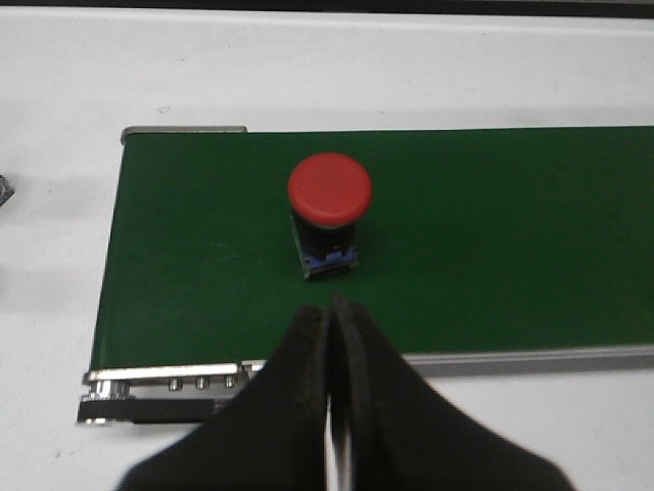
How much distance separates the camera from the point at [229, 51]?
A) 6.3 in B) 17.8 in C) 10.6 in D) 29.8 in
B) 17.8 in
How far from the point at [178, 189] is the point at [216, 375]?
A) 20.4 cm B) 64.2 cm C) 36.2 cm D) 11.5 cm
D) 11.5 cm
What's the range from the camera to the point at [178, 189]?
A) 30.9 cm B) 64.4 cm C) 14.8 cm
A) 30.9 cm
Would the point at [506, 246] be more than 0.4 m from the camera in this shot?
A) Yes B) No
B) No
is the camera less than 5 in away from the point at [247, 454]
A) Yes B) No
A) Yes
